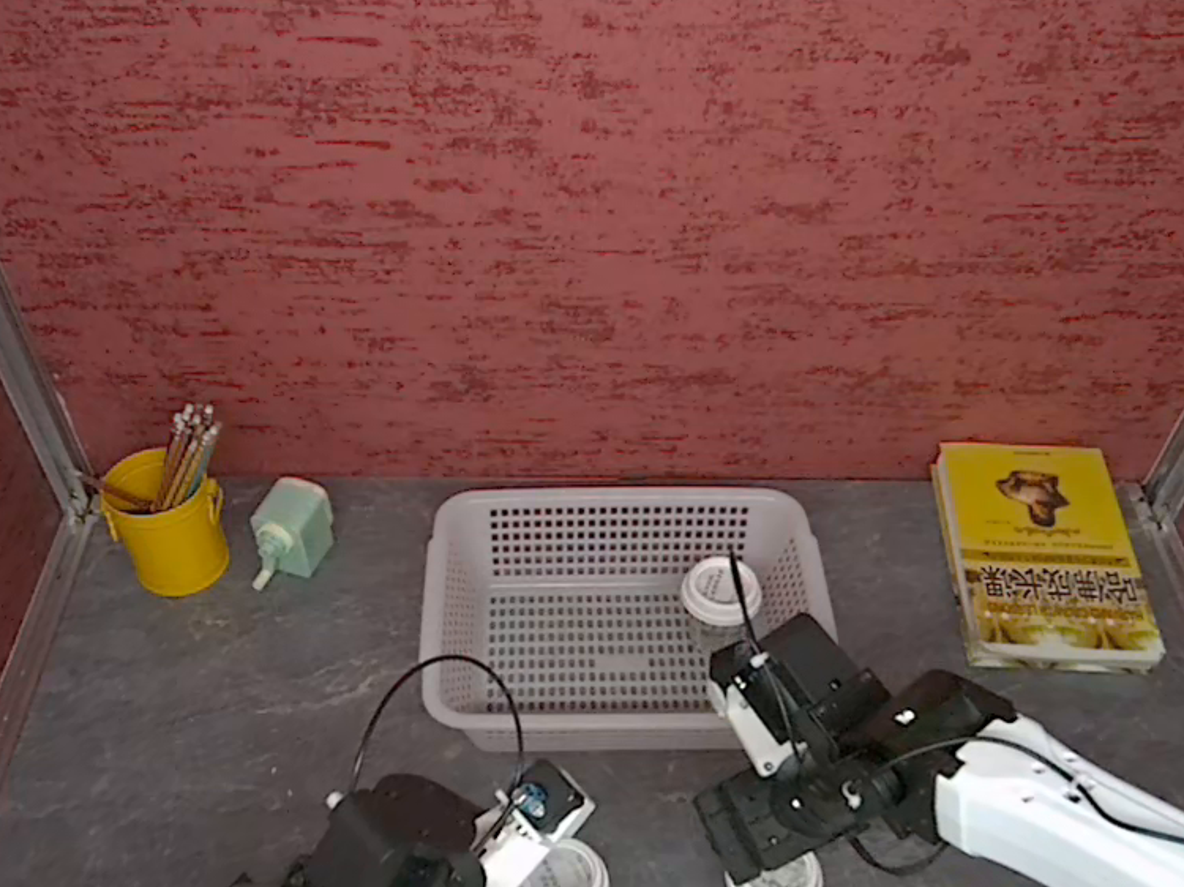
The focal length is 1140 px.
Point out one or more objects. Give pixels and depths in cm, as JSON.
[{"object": "yellow pencil cup", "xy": [179, 550], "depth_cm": 110.1}, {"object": "yellow book", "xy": [1041, 546], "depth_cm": 114.5}, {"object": "pencils bunch", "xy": [191, 437], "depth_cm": 103.6}]
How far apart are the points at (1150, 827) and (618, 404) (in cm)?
77.1
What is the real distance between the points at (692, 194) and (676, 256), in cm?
6.5
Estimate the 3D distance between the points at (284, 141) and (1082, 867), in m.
0.818
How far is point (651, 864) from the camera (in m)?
0.957
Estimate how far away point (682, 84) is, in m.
0.924
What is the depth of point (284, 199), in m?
1.001
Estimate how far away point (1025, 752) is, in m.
0.567
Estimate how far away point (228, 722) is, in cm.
103.9
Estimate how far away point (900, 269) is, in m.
1.058
